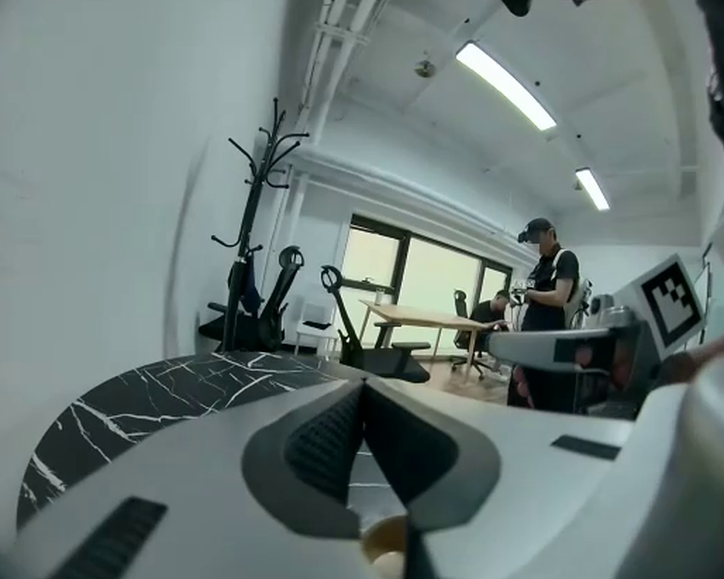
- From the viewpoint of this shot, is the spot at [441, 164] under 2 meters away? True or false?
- false
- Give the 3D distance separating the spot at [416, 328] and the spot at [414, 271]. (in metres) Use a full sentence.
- Measured point to point, the spot at [416, 328] and the spot at [414, 271] are 0.84 meters apart.
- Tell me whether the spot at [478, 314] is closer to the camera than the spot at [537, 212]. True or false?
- true
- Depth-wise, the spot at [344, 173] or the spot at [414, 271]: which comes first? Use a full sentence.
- Checking the spot at [344, 173] against the spot at [414, 271], the one with less depth is the spot at [344, 173].
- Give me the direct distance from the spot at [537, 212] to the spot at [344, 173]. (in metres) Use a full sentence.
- The spot at [537, 212] and the spot at [344, 173] are 3.93 meters apart.
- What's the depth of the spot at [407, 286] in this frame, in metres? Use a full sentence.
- From the lens, the spot at [407, 286] is about 2.98 meters away.
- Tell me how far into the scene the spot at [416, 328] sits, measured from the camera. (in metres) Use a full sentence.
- As far as I can tell, the spot at [416, 328] is 3.01 meters from the camera.
